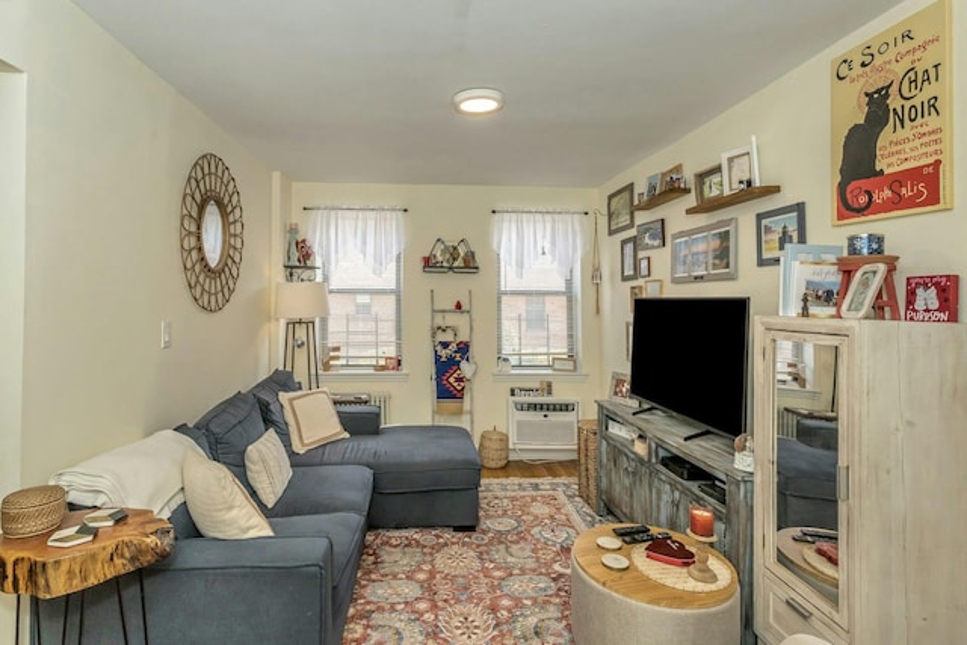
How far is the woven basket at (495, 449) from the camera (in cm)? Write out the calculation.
Opposite edges: (494, 428), (494, 469)
Actual span across the line of sight ≈ 36.4 cm
Span in pixels = 469 - 428 = 41 px
Focal length ≈ 500 px
Distance from the camera = focal length * actual span / span in pixels = 500 * 36.4 / 41 = 443.9 cm
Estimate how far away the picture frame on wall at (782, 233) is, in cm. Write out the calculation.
Opposite edges: (777, 207), (776, 265)
Actual span across the line of sight ≈ 28.3 cm
Span in pixels = sqrt((777 - 776)^2 + (265 - 207)^2) = 58 px
Distance from the camera = focal length * actual span / span in pixels = 500 * 28.3 / 58 = 244.0 cm
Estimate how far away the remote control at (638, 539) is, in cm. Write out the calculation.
Opposite edges: (622, 540), (654, 536)
Actual span across the line of sight ≈ 14.1 cm
Span in pixels = sqrt((654 - 622)^2 + (540 - 536)^2) = 32 px
Distance from the camera = focal length * actual span / span in pixels = 500 * 14.1 / 32 = 220.3 cm
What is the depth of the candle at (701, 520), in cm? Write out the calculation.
Opposite edges: (701, 506), (701, 538)
Actual span across the line of sight ≈ 13.2 cm
Span in pixels = 538 - 506 = 32 px
Distance from the camera = focal length * actual span / span in pixels = 500 * 13.2 / 32 = 206.2 cm
